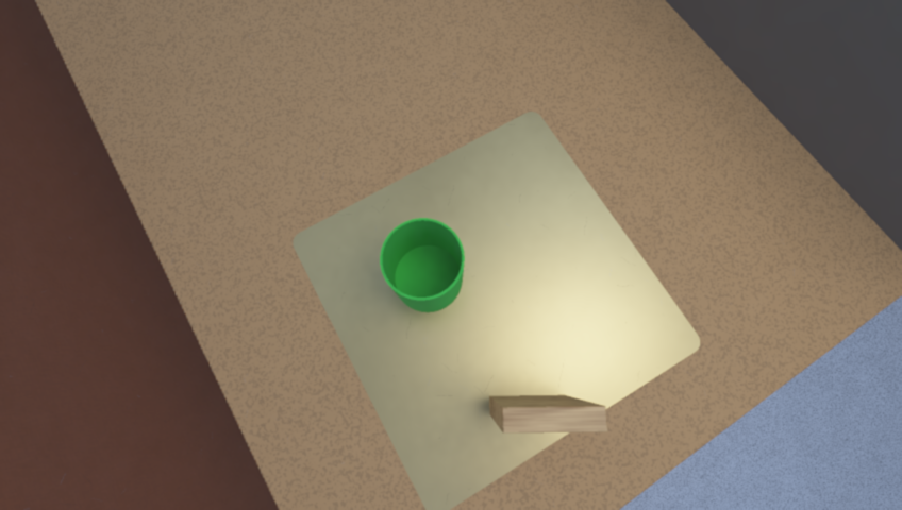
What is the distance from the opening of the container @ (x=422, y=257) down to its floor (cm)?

9.7

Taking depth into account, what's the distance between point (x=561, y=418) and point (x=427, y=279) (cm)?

23.3

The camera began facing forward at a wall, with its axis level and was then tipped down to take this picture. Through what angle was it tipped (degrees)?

75

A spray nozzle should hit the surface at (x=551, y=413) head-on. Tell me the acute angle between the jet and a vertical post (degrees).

0

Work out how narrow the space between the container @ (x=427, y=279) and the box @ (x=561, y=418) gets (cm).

11.6

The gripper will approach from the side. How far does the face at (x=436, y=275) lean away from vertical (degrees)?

90

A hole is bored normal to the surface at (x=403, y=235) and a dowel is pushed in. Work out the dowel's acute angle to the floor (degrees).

0

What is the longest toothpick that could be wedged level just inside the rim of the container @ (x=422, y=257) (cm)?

8.2

